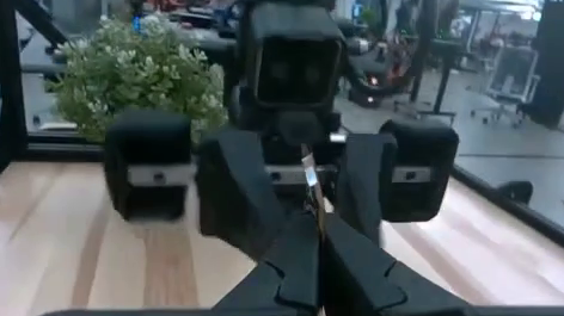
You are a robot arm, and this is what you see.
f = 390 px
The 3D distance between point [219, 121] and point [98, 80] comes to 5.0 inches.
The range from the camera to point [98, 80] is 14.3 inches.
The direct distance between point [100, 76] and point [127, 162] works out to 8.4 inches.
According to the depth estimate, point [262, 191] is 6.5 inches from the camera.
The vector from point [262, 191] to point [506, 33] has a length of 191.8 inches.
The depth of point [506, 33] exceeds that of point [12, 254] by 150.2 inches.
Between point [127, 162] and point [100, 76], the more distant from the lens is point [100, 76].
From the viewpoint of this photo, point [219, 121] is 17.0 inches away.
